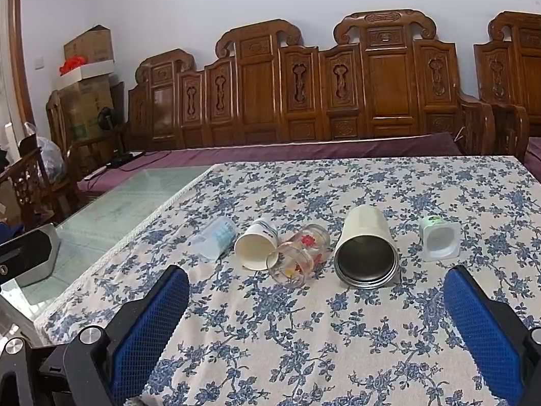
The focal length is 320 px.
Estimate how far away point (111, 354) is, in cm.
6.1
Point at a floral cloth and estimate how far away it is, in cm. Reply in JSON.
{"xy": [324, 378], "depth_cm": 30.3}
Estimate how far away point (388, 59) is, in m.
1.461
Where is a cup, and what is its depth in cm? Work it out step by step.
Pixel: (260, 239)
Opposite edges: (241, 236), (272, 252)
Span in pixels = √((272 − 241)² + (252 − 236)²) = 35 px
Physical span ≈ 5.7 cm
Depth = focal length × physical span / span in pixels = 320 × 5.7 / 35 = 52.1 cm
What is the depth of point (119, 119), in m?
1.986
